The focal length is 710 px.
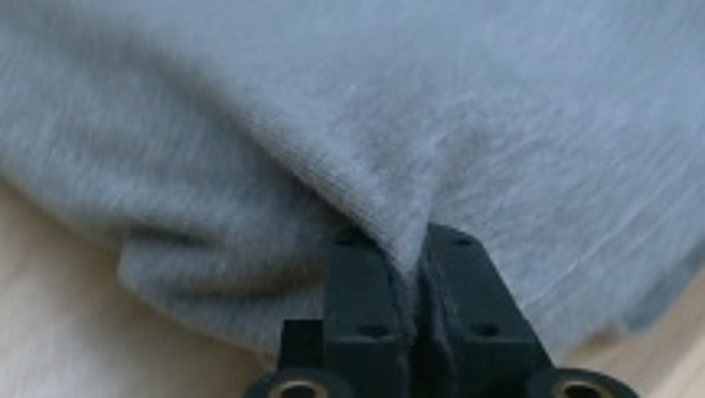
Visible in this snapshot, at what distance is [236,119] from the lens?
13.5cm

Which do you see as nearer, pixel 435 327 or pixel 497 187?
pixel 435 327

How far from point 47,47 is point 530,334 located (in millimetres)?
140

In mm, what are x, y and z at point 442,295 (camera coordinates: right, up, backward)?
(11, -12, -90)

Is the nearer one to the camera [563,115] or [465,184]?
[465,184]

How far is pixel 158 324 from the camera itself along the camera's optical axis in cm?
17.0

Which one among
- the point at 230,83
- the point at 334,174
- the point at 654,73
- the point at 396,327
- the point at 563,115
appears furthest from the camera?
the point at 654,73

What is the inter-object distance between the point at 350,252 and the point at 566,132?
0.071m

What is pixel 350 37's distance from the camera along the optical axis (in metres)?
0.171

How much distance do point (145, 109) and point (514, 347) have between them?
4.12 inches

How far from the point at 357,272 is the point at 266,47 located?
0.269ft

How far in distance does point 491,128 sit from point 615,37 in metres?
0.070

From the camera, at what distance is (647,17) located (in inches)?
7.81

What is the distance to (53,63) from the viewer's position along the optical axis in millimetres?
169

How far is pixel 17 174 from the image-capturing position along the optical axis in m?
0.166

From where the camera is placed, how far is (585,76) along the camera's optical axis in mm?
178

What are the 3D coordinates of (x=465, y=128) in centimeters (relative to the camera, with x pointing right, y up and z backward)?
(2.2, 1.3, -14.0)

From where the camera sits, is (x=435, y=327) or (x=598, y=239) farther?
(x=598, y=239)

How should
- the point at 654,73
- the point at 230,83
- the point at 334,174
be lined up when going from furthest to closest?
the point at 654,73
the point at 230,83
the point at 334,174

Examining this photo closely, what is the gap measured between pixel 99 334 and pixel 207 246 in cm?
4.6

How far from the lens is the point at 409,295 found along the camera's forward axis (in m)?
0.100

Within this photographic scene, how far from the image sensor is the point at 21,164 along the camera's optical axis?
166mm

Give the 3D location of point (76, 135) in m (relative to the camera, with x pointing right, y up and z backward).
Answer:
(-0.064, 0.015, -0.162)
